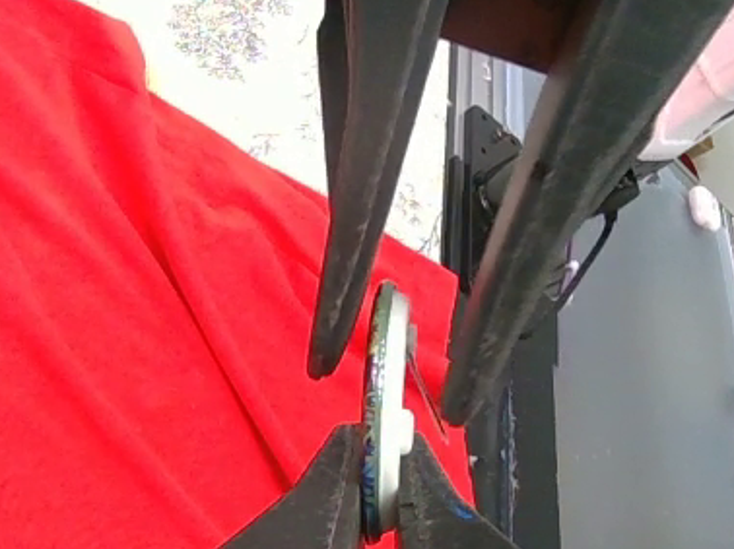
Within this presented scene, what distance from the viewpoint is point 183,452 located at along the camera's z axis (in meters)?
0.356

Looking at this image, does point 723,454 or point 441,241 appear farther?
point 723,454

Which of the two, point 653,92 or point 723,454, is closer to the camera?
point 653,92

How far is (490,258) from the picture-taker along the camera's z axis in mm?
122

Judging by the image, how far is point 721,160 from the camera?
279.4cm

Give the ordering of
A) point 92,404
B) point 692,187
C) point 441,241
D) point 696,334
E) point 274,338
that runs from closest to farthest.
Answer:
point 92,404 → point 274,338 → point 441,241 → point 696,334 → point 692,187

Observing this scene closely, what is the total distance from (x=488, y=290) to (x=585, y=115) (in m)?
0.029

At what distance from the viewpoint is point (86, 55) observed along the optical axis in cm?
39.9

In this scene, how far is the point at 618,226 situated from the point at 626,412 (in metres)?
0.223

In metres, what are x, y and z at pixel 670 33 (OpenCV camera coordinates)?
(0.040, -0.031, 0.101)

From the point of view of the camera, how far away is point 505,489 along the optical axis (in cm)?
50.7

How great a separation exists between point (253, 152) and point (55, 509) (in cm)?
24.9

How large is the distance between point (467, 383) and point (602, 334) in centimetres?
59.8

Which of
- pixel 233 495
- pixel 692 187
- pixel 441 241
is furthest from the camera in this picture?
pixel 692 187

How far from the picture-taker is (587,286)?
704 millimetres

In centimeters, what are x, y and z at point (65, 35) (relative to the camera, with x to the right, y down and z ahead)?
(-15.2, -11.9, 39.9)

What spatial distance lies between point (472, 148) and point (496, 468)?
270 mm

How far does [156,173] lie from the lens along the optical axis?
15.37 inches

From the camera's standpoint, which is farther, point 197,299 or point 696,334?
point 696,334

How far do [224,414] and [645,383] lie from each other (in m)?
0.471

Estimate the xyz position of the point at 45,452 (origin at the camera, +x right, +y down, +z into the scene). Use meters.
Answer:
(-0.134, 0.074, 0.313)

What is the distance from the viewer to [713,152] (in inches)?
111.73

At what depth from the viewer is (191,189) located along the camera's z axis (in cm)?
42.5
